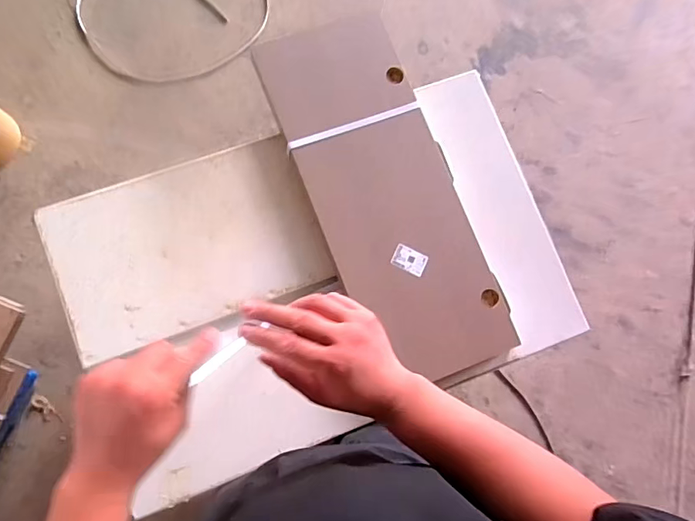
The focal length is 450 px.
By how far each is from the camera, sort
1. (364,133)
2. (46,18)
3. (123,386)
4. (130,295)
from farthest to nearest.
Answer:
(46,18)
(364,133)
(130,295)
(123,386)

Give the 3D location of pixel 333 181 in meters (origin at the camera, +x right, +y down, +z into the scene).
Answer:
(-0.029, -0.145, 0.847)

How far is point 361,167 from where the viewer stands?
0.860 meters

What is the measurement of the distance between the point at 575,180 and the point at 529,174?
0.558 ft

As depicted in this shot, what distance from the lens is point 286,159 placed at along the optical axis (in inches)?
33.21

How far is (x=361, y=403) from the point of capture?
401 millimetres

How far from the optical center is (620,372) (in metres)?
1.698

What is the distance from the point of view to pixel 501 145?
0.944 meters

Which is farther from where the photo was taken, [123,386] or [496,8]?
[496,8]

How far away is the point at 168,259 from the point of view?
0.788 metres

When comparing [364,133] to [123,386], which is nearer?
[123,386]

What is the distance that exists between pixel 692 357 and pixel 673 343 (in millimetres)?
83

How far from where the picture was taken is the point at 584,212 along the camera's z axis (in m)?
1.836

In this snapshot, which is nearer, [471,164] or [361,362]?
[361,362]

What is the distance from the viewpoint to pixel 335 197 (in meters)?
0.843

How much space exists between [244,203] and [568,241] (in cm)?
142.7

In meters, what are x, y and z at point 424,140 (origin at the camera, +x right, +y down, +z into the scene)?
(0.142, -0.225, 0.876)

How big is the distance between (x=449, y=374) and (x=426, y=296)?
0.504 feet

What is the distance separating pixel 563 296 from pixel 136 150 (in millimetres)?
1434

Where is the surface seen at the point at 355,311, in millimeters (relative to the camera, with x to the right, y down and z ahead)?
(7, 49, 430)

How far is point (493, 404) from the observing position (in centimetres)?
161.5

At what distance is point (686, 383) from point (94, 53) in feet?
8.185

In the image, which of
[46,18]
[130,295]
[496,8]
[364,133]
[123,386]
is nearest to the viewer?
[123,386]
